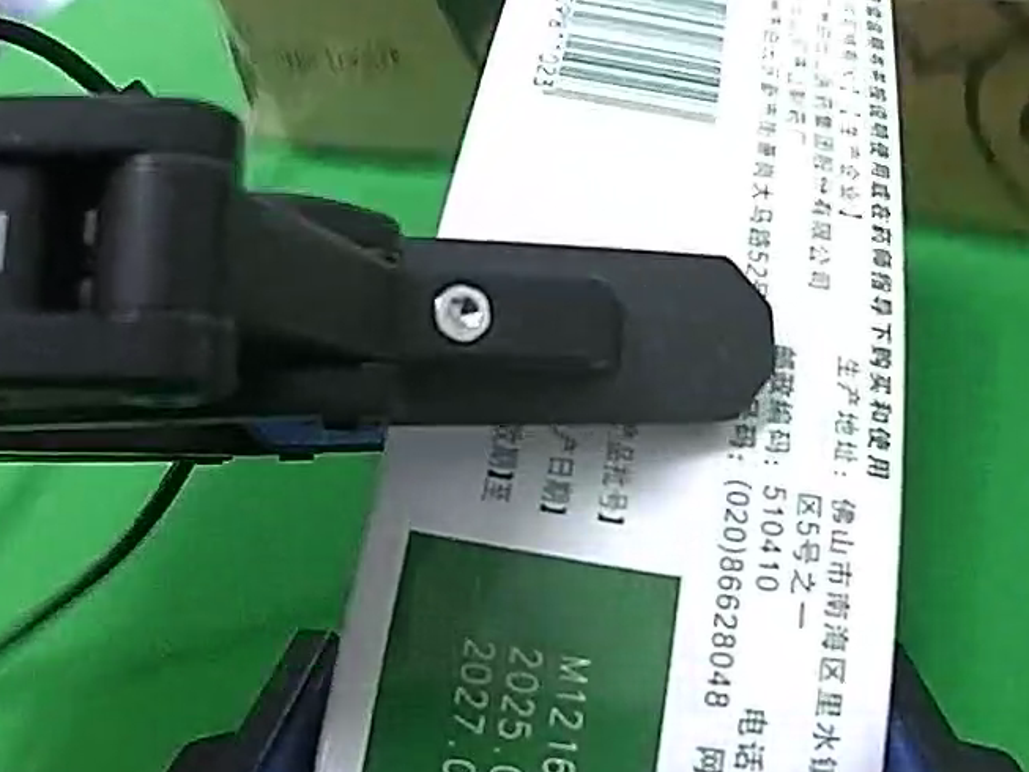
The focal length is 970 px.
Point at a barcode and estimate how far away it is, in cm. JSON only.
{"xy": [645, 32], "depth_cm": 14.3}
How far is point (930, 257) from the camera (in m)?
0.233
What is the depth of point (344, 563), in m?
0.218
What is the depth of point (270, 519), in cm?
23.1
